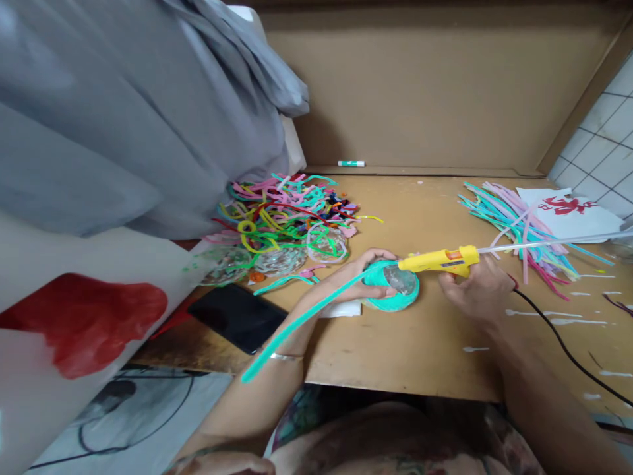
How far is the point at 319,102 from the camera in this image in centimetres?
71.7

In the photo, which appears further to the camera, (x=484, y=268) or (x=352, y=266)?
(x=352, y=266)

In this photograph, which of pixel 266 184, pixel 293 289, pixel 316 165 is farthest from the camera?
pixel 316 165

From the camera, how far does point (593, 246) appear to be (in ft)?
0.92

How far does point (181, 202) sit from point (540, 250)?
0.64 metres

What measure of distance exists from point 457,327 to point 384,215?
366 millimetres

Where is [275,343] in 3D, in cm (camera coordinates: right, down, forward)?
(-2.3, 9.0, 14.7)

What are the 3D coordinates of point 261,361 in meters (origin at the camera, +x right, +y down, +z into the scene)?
(-0.029, 0.097, 0.137)

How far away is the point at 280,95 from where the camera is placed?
18.96 inches

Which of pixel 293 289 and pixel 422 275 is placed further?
pixel 293 289

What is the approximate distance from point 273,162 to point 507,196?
625 mm

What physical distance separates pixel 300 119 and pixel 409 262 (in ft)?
2.57

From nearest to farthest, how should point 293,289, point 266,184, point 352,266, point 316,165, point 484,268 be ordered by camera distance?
point 484,268 < point 352,266 < point 293,289 < point 266,184 < point 316,165

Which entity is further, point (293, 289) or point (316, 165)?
point (316, 165)

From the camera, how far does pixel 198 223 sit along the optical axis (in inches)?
17.49

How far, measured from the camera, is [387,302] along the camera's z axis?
271mm

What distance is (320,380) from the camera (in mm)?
292

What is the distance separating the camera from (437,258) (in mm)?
226

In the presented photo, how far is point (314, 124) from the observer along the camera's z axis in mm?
742

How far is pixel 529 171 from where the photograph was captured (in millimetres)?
517

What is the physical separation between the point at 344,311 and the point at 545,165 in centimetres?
85.7

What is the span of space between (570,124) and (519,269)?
2.010 feet

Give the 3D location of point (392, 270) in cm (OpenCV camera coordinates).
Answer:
(11.0, 6.5, 28.5)
